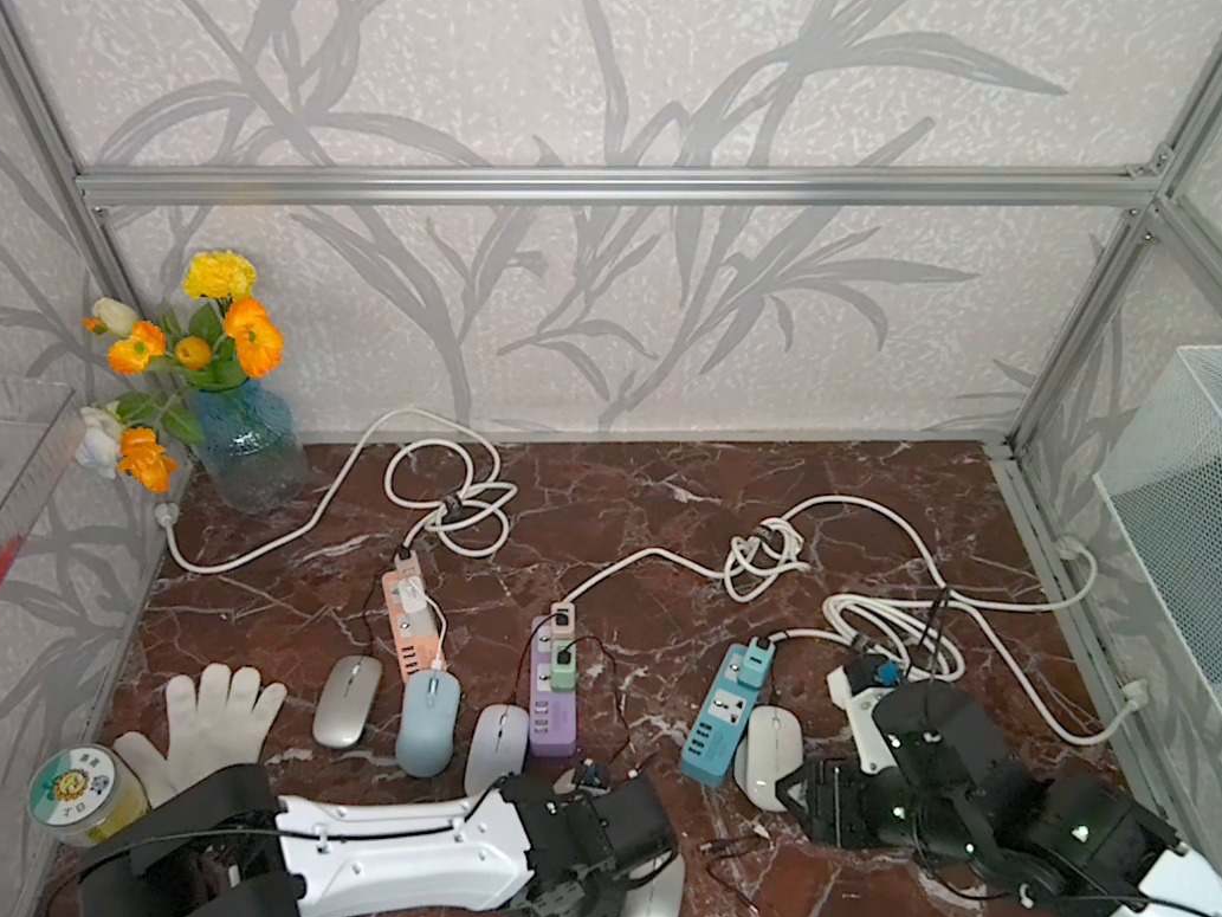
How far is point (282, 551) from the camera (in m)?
1.117
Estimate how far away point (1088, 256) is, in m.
1.056
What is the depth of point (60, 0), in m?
0.830
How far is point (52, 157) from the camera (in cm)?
90.9
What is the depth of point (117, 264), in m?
1.021
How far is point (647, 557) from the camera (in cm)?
109.9
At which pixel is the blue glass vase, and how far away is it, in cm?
(251, 450), 107.6 cm
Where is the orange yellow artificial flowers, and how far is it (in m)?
(225, 337), 0.808 m
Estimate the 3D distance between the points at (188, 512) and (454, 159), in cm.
57.8
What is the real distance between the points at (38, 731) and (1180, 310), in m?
1.334
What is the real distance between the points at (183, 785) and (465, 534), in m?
0.425
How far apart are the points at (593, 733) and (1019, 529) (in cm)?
63.8
